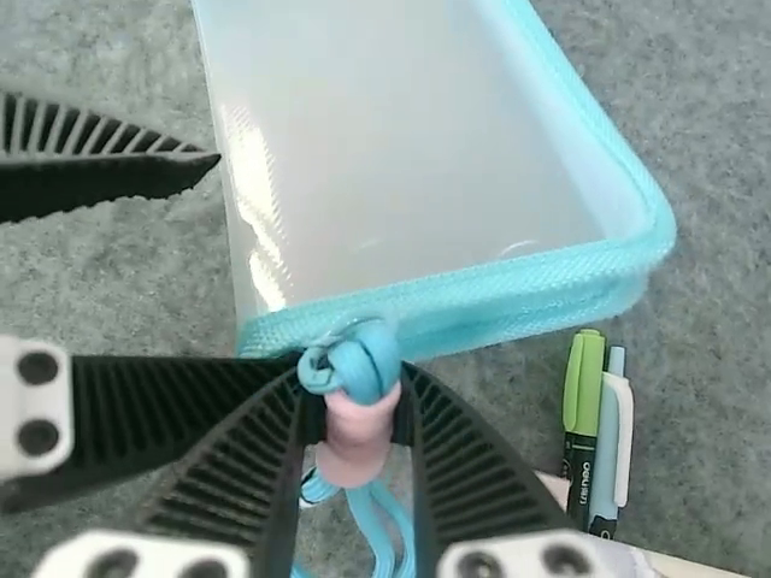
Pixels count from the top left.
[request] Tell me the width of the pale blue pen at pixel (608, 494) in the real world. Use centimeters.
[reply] 1.2 centimeters.
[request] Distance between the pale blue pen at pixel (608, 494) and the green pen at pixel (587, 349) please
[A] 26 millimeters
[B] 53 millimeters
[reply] B
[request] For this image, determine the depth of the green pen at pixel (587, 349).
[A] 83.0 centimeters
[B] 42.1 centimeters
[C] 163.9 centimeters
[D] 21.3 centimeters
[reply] D
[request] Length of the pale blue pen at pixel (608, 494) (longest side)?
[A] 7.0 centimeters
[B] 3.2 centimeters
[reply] A
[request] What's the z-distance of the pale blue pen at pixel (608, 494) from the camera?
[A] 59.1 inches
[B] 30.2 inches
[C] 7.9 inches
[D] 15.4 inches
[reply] C
